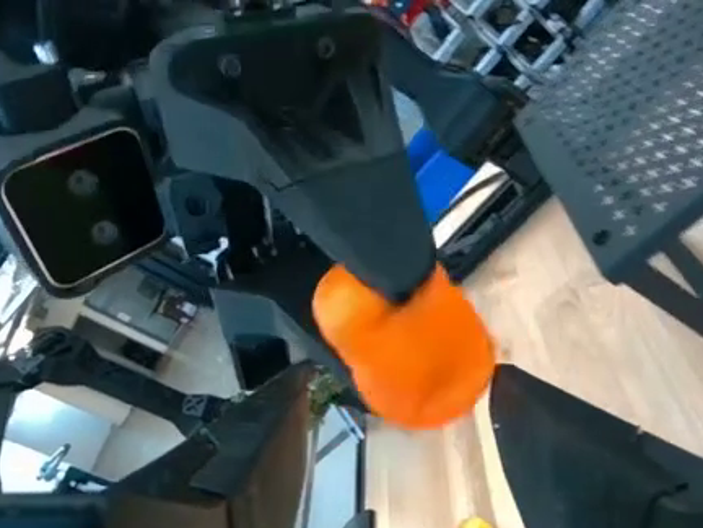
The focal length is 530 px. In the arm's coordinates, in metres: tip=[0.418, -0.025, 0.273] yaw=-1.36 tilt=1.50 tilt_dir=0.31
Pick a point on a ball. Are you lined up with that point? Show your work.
Ball: at (406, 347)
Going straight down, the gripper lands at: (398, 385)
Error right in the image ~ 0.007 m
Error up in the image ~ 0.003 m
Image right, in the arm's axes = (cos(yaw), sin(yaw)) = (cos(-1.36), sin(-1.36)) = (0.209, -0.978)
Image up, in the arm's axes = (-sin(yaw), cos(yaw)) = (0.978, 0.209)
Move = error right * image right + error up * image up = 0.007 * (0.209, -0.978) + 0.003 * (0.978, 0.209) = (0.004, -0.006) m
Target = tip + move = (0.418, -0.025) + (0.004, -0.006) = (0.422, -0.031) m
Distance to move = sqrt(0.004**2 + (-0.006)**2) = 0.007 m
Lined up (within 0.02 m)? 0.007 < 0.02, so yes
